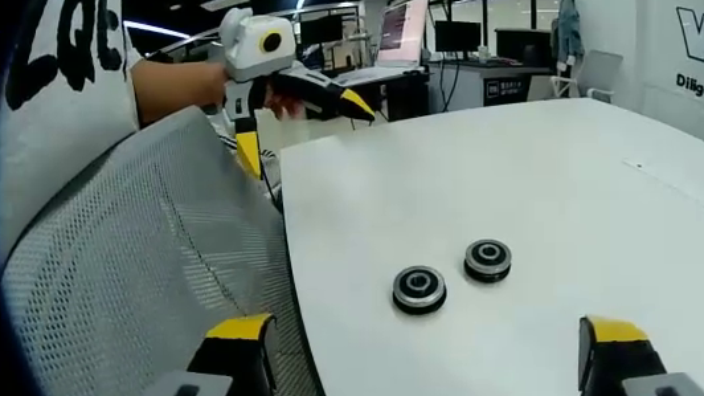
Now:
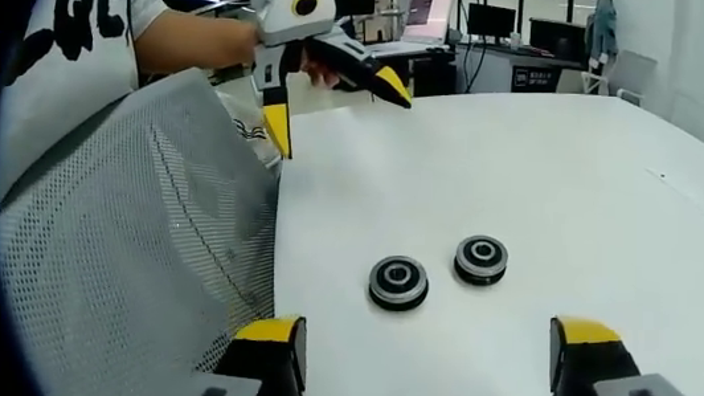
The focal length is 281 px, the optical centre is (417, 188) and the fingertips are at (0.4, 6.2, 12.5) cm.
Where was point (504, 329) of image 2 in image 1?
[519, 317]
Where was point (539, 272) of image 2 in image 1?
[541, 265]
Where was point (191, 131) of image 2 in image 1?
[196, 168]
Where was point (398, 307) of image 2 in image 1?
[421, 310]
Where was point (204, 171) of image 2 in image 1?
[213, 207]
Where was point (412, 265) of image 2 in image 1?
[430, 273]
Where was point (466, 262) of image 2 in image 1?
[475, 263]
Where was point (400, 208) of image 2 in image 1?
[404, 223]
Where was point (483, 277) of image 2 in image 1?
[492, 274]
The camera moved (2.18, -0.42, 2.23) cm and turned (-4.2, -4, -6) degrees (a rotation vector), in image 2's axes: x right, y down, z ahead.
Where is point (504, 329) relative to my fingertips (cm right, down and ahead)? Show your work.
Same point in image 1: (519, 317)
Lens distortion: large, but it has little effect on this depth
With the camera's turn undone = (519, 317) rotated by (4.2, 4, 6) degrees = (525, 307)
Parallax in y = 307 - 329 = -22 px
Pixels from centre = 307 - 188 = 119 px
Depth = (focal length × move down - pixels from centre × move ahead) / parallax = (281 × (-0.42) - 119 × 2.23) / (-22) = (-118.02 - 265.37) / (-22) = -383.39 / (-22) = 17.4 cm
Right of the camera ≈ 6.2 cm
Down from the camera ≈ 9.9 cm
Offset = (right, down, depth) - fingertips = (6.2, 9.9, 17.4) - (0.4, 6.2, 12.5) = (5.8, 3.7, 4.9) cm
Would the fingertips close on that exact spot? no
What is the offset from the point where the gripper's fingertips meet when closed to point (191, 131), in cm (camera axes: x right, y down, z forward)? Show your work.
Same point in image 1: (196, 168)
Lens distortion: too large to triangulate
Estimated depth ≈ 20.2 cm
Right of the camera ≈ -21.9 cm
Down from the camera ≈ -5.5 cm
Offset = (right, down, depth) - fingertips = (-21.9, -5.5, 20.2) - (0.4, 6.2, 12.5) = (-22.3, -11.7, 7.7) cm
Would the fingertips close on that exact spot? no
